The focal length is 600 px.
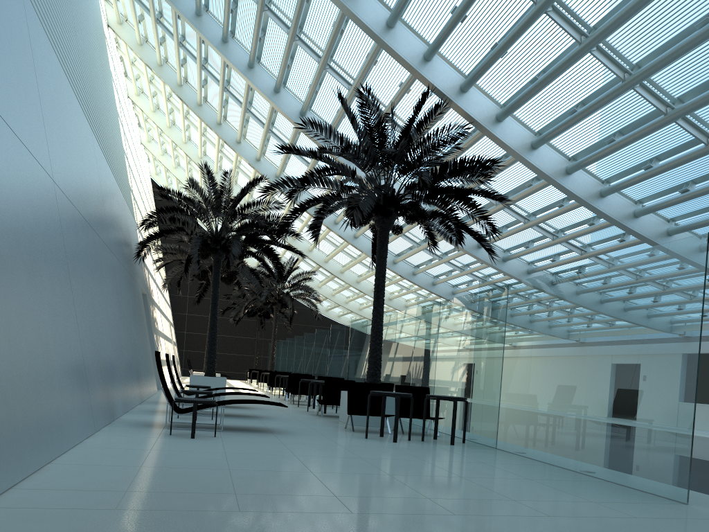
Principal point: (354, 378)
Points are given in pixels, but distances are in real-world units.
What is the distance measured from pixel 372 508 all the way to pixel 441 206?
8.48 meters

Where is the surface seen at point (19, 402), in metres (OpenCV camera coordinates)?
(-2.75, 0.19, 4.95)

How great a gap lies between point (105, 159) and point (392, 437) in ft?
32.3

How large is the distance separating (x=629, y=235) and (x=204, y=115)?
16.0 m

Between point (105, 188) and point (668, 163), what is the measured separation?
1156 centimetres

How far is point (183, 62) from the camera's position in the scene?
21204 millimetres

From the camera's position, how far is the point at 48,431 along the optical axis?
5.66 meters

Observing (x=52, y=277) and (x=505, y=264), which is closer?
(x=52, y=277)

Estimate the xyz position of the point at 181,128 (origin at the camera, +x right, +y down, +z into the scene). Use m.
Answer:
(-8.10, -11.71, 28.29)

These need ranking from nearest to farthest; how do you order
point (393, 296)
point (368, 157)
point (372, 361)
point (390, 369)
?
1. point (368, 157)
2. point (372, 361)
3. point (390, 369)
4. point (393, 296)

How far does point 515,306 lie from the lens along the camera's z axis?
9381 mm

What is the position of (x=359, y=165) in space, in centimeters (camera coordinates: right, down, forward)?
(10, -427, 1212)

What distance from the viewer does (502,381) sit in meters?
9.62

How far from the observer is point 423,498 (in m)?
5.21

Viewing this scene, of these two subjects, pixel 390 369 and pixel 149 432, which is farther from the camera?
pixel 390 369

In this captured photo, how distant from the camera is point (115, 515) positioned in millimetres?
3911

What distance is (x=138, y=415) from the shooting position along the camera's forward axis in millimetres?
10701

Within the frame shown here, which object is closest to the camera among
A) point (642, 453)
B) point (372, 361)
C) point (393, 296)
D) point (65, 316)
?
point (642, 453)

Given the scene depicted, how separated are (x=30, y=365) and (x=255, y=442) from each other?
3331 millimetres

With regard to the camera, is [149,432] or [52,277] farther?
[149,432]

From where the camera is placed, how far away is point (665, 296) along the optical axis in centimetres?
633

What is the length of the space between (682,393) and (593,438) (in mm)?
1465

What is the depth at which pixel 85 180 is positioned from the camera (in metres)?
10.5
